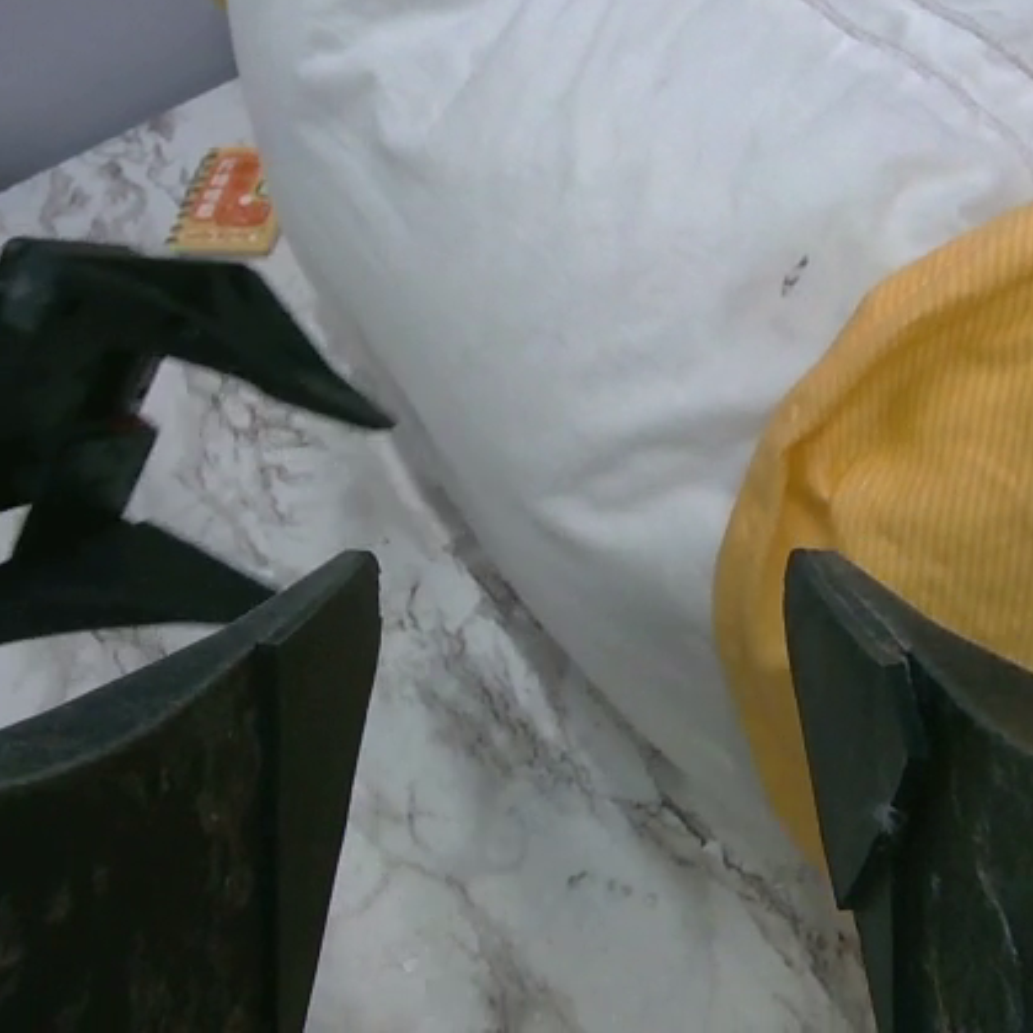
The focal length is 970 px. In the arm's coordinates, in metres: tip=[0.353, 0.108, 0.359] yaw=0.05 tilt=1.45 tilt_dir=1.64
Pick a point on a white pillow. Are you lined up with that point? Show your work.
White pillow: at (608, 121)
Spot straight below the gripper: (712, 889)
Offset right in the image: about -0.003 m
Offset up in the image: about 0.175 m
Image right, in the arm's axes = (cos(yaw), sin(yaw)) = (cos(0.05), sin(0.05)) = (0.999, 0.050)
Image up, in the arm's axes = (-sin(yaw), cos(yaw)) = (-0.050, 0.999)
Move = offset right * image right + offset up * image up = -0.003 * (0.999, 0.050) + 0.175 * (-0.050, 0.999) = (-0.012, 0.175) m
Goal = tip + move = (0.353, 0.108) + (-0.012, 0.175) = (0.341, 0.283) m
Distance to move = sqrt((-0.012)^2 + 0.175^2) = 0.175 m
Lined up (within 0.02 m)? 0.175 >= 0.02, so no
